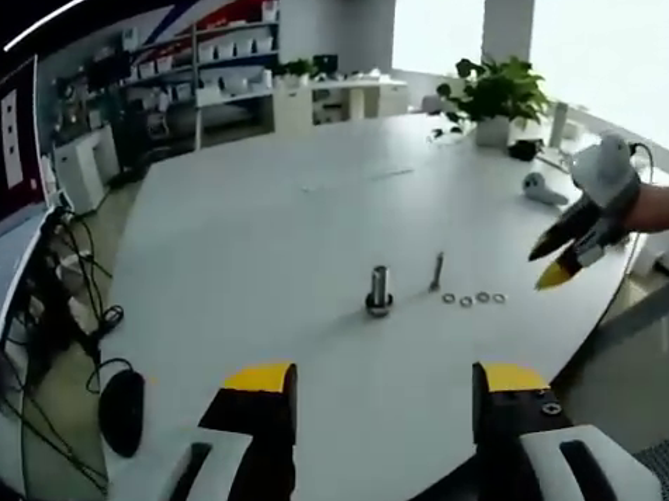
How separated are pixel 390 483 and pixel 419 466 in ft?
0.104

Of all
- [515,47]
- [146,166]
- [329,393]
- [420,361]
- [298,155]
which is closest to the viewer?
[329,393]

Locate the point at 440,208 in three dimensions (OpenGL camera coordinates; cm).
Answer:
(21.5, 8.6, -57.5)

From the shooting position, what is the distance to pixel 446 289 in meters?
0.390

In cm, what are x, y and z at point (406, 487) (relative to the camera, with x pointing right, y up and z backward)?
(5.3, -21.2, -19.6)

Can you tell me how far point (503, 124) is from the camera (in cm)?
85.7

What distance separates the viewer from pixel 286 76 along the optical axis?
2938 millimetres

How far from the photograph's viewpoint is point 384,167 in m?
0.768

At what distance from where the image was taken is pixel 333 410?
0.882 ft

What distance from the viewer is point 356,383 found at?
29.2cm

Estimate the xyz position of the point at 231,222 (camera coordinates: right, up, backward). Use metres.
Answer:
(-0.209, 0.054, -0.574)

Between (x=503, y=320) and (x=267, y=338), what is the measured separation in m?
0.298

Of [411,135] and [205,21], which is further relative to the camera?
[205,21]

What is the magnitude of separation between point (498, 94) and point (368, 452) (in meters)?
1.022

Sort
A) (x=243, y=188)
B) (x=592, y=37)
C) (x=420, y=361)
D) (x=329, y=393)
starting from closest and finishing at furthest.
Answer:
(x=329, y=393) < (x=420, y=361) < (x=243, y=188) < (x=592, y=37)

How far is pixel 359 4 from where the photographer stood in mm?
3825

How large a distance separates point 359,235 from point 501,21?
112.02 inches

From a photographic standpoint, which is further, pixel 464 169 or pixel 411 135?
pixel 411 135

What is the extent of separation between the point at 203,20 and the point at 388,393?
5812mm

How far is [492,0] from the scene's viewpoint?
1.767 meters

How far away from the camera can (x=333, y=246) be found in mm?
491

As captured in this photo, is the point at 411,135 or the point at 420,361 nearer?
the point at 420,361

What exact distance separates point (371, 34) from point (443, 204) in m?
4.666
